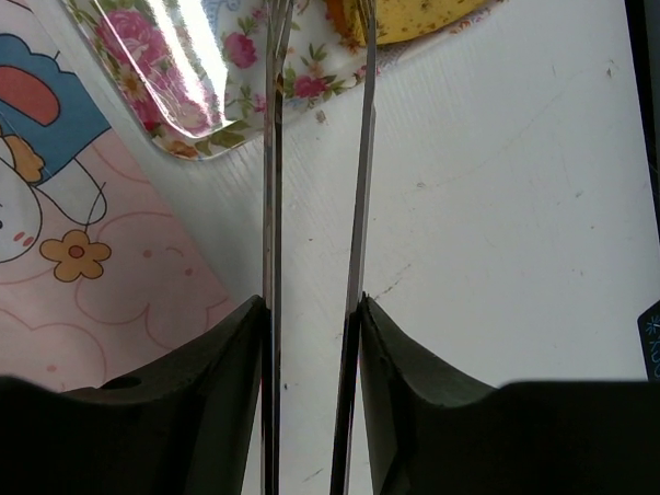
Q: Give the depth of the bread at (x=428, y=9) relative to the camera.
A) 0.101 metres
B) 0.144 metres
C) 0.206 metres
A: C
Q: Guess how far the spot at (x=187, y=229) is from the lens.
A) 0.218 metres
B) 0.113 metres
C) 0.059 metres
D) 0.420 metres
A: A
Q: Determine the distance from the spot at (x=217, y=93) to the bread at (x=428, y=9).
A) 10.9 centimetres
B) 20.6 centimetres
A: A
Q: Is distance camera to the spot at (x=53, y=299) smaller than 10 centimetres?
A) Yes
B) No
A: B
